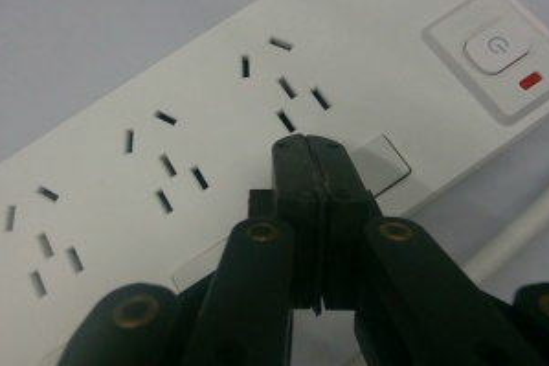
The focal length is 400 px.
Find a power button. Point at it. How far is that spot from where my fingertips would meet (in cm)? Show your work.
Where the fingertips would meet: at (300, 168), depth ≈ 11.2 cm
Power button: at (500, 45), depth ≈ 12.1 cm
Ahead = object depth - fingertip depth = 12.1 - 11.2 = 0.9 cm
Right of the fingertips ≈ 6.2 cm
Down from the fingertips ≈ -3.7 cm
Total distance = sqrt(ahead^2 + right^2 + down^2) = sqrt(0.9^2 + 6.2^2 + (-3.7)^2) = 7.3 cm
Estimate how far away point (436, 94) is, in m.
0.12
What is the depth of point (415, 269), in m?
0.06
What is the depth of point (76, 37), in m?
0.17
